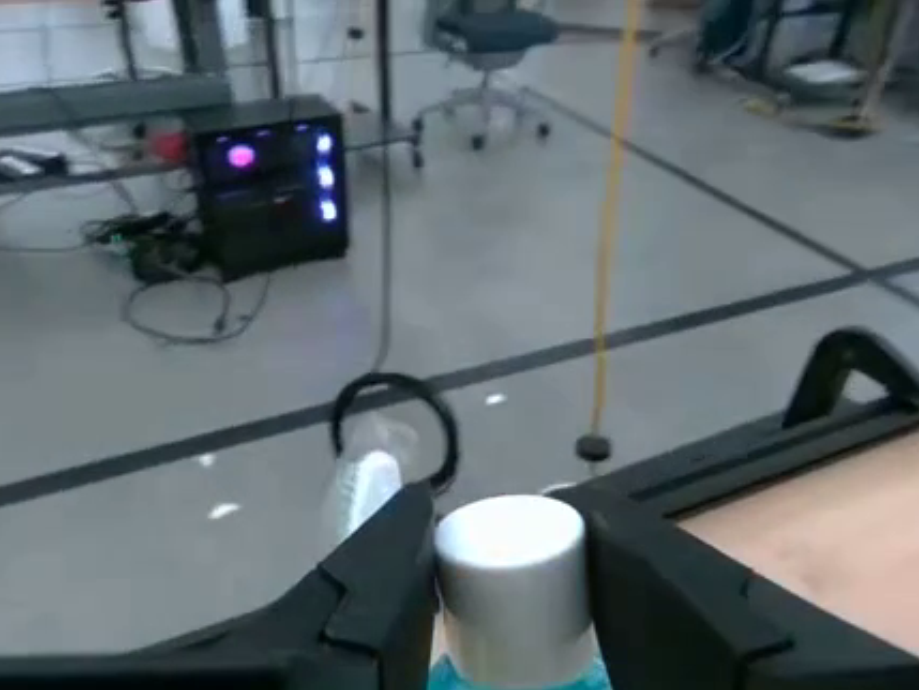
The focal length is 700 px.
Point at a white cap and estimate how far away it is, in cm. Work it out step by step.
Location: (508, 541)
Edge pixels: (506, 495), (521, 688)
Apparent size = √((521 - 506)² + (688 - 495)²) = 194 px
True size ≈ 2.8 cm
Depth = focal length × true size / apparent size = 700 × 2.8 / 194 = 10.1 cm
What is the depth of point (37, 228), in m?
2.48
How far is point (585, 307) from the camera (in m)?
2.12
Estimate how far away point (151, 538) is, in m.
1.40
